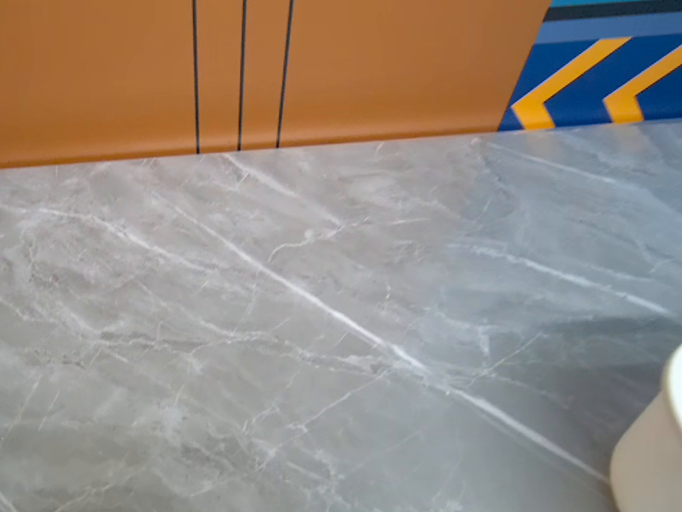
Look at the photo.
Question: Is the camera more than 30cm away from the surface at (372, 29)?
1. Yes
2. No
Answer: 1

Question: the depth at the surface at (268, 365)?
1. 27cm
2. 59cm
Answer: 1

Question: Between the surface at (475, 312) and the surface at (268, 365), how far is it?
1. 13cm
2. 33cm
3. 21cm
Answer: 1

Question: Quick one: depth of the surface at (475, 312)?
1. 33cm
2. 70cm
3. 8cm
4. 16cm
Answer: 1

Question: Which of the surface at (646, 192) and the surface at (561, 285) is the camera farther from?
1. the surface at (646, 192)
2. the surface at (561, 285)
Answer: 1

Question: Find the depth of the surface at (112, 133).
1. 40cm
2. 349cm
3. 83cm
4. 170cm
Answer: 1

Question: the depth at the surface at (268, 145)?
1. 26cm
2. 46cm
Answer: 2

